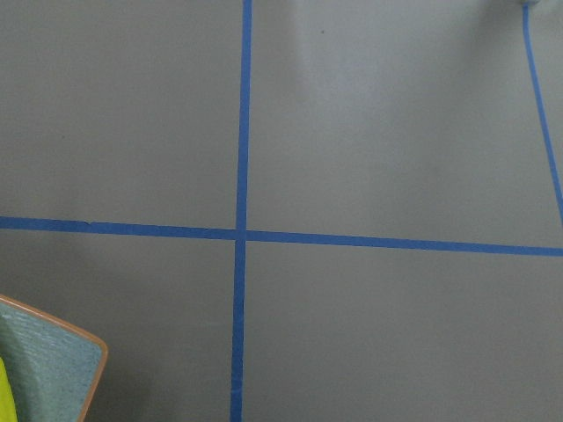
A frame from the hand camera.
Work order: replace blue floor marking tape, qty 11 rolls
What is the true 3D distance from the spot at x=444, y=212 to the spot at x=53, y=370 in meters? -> 0.400 m
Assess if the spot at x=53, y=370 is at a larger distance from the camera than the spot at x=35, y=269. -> no
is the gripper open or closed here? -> Can't tell, no gripper clearly visible
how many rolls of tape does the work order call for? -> The work order calls for 11 rolls.
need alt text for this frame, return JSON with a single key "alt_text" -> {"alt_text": "Grey surface marked with crossing blue lines, with a brown-edged grey item and a bit of yellow at the lower left"}
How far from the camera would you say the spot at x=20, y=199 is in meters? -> 0.351 m
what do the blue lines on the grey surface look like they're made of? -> Blue tape, by the look of it
